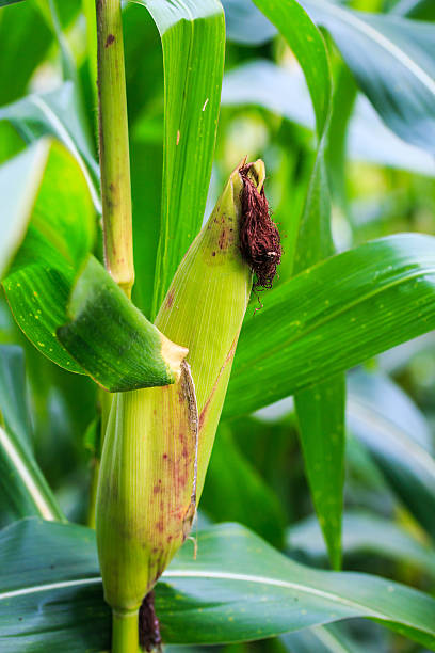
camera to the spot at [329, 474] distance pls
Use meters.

Roughly 0.648 m from the viewpoint.

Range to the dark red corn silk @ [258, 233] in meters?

It's about 0.449 m away.

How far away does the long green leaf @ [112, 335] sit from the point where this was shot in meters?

It's about 0.394 m away.

